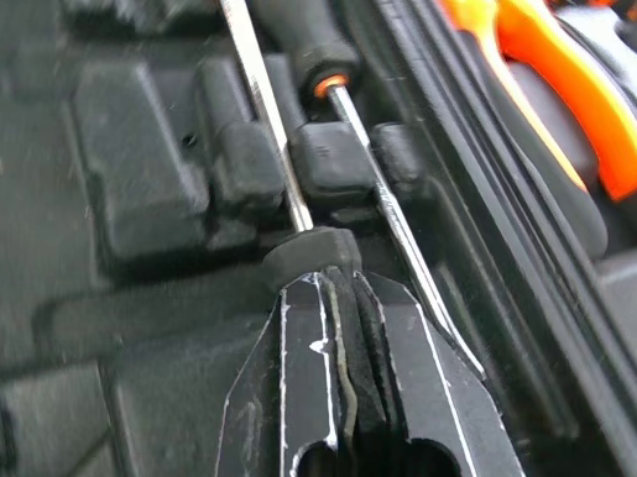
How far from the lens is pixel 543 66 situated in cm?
14.3

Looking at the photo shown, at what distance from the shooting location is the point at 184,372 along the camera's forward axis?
0.092m

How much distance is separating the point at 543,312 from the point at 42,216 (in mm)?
102

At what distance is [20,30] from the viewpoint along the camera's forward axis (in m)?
0.110

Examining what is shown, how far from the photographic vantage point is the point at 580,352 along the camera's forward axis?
9.4 cm

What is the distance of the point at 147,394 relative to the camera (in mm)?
86

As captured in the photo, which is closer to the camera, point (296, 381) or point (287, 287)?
point (296, 381)

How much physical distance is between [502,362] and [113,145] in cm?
9.2

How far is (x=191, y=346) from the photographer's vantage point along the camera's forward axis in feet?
0.313

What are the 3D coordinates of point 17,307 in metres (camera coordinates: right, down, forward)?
(-0.057, 0.013, 0.089)

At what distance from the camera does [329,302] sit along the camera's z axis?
75mm

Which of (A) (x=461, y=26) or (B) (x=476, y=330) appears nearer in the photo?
(B) (x=476, y=330)

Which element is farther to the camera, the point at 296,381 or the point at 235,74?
the point at 235,74

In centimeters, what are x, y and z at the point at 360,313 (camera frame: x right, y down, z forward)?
(0.6, 1.1, 7.3)

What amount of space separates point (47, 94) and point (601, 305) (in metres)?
0.125

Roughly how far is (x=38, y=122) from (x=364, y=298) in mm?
82

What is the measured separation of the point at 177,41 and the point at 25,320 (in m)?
0.073

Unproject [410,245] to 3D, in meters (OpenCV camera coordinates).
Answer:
(0.020, 0.002, 0.110)

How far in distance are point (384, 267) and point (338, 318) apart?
4.1 centimetres

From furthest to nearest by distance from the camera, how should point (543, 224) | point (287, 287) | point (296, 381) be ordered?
1. point (543, 224)
2. point (287, 287)
3. point (296, 381)

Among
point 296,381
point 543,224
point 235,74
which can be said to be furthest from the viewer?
point 235,74

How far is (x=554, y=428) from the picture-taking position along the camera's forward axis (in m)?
0.095

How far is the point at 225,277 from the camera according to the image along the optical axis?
10.2cm
